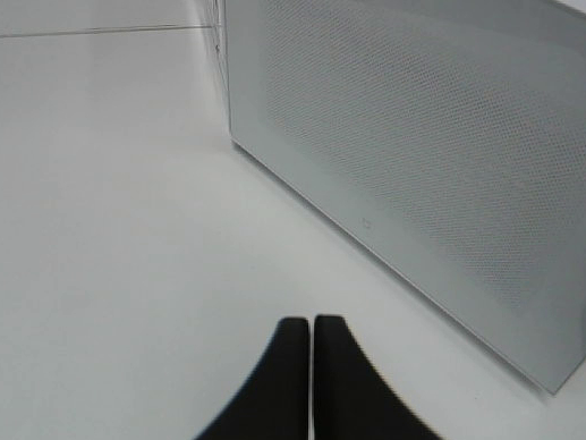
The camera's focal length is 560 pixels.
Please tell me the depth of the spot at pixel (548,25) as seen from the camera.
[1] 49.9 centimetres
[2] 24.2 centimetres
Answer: 2
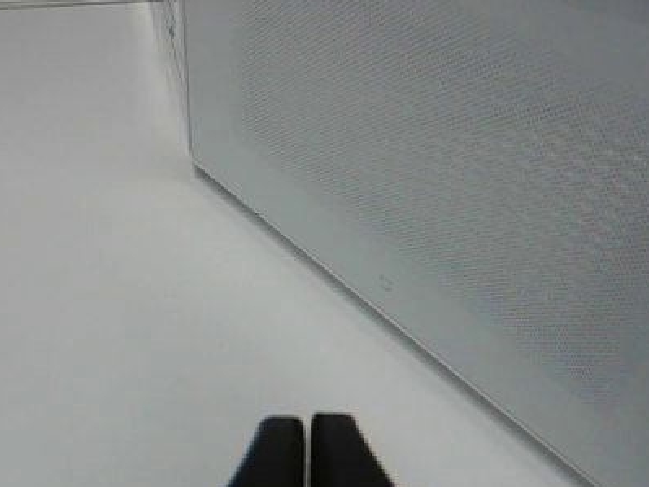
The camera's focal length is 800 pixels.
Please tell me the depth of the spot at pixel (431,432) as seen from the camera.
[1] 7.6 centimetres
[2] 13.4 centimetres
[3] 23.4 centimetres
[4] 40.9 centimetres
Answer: 4
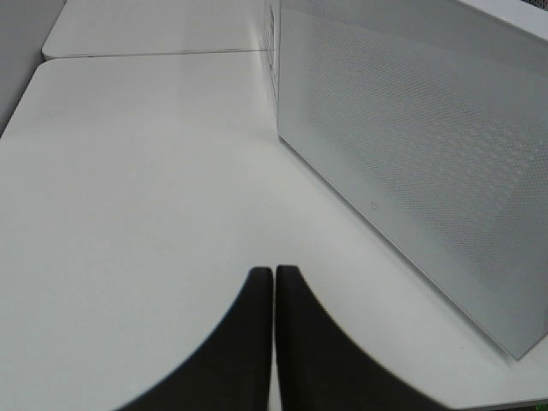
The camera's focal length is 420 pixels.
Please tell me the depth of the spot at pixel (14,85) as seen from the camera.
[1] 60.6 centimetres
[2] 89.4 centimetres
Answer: 1
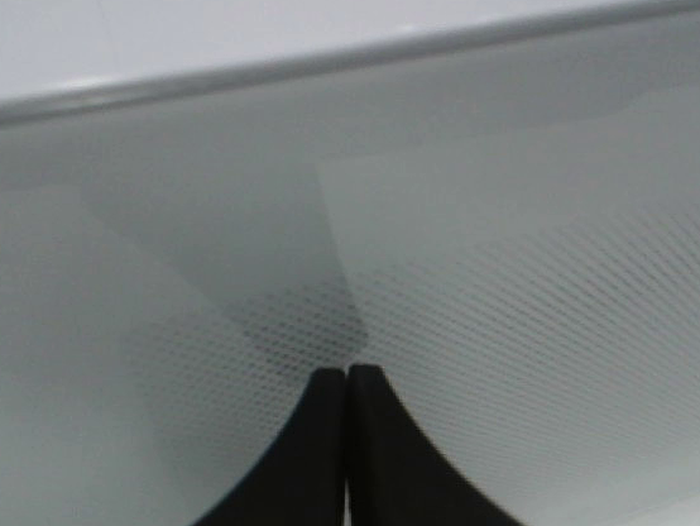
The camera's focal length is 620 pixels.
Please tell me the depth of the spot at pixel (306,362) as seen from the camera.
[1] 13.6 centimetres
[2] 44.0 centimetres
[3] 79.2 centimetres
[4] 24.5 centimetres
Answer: 1
